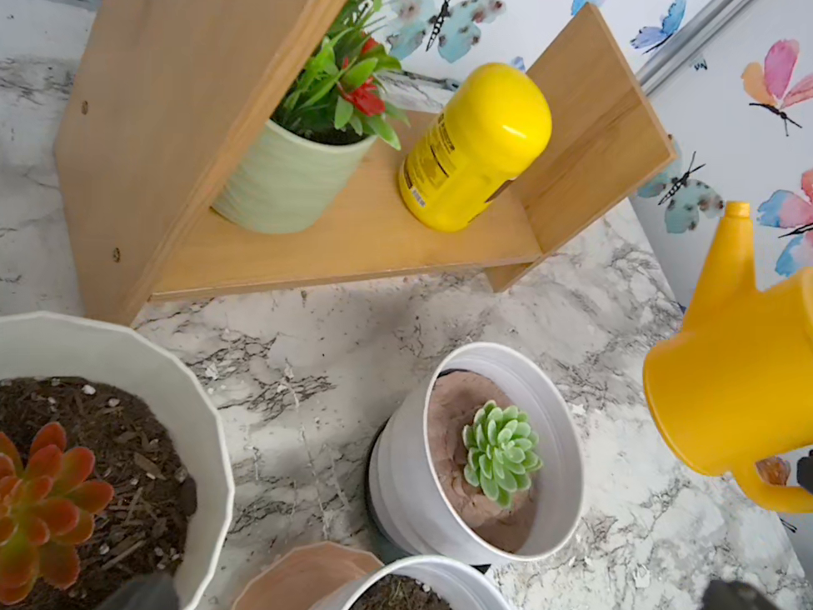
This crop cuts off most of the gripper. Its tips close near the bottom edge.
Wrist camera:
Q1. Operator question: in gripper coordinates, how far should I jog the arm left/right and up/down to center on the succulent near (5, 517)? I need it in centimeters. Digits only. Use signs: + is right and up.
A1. [-16.2, -7.8]

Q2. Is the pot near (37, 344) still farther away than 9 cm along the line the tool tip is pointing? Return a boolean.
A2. True

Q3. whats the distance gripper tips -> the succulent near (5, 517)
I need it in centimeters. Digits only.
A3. 20.1

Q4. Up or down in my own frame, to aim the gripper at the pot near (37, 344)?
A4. down

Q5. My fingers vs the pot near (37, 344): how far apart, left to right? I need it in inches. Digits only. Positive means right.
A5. -6.9

